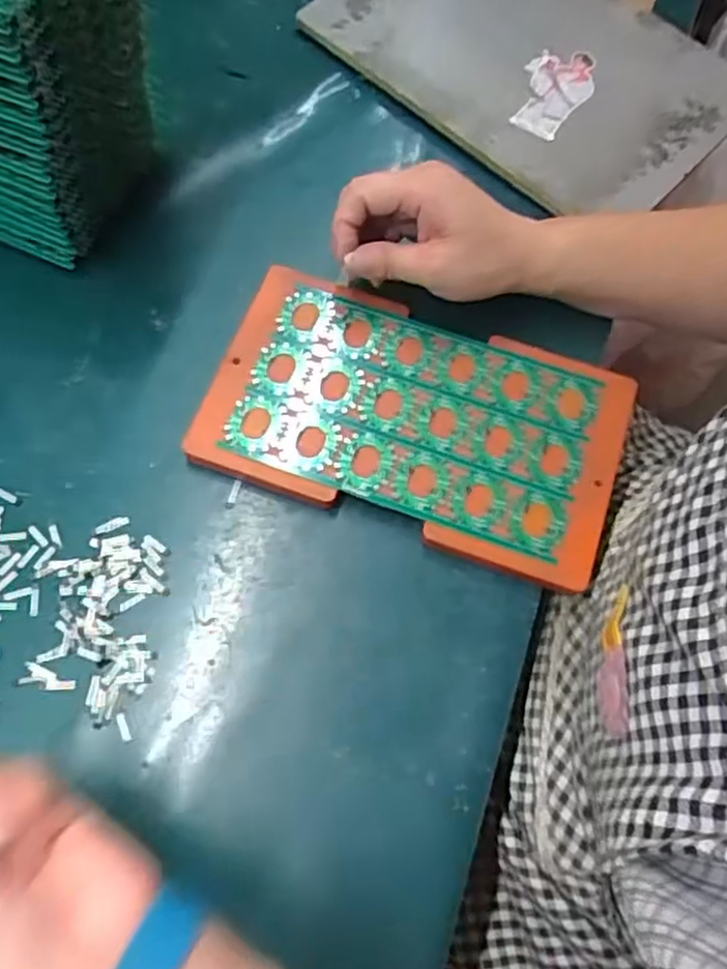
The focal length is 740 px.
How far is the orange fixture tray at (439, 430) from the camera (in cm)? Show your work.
Edge pixels: (224, 355), (611, 490)
True span: about 24.3 cm
Span in the image = sqrt((611 - 224)^2 + (490 - 355)^2) = 410 px
Depth = focal length * true span / span in the image = 740 * 24.3 / 410 = 43.9 cm
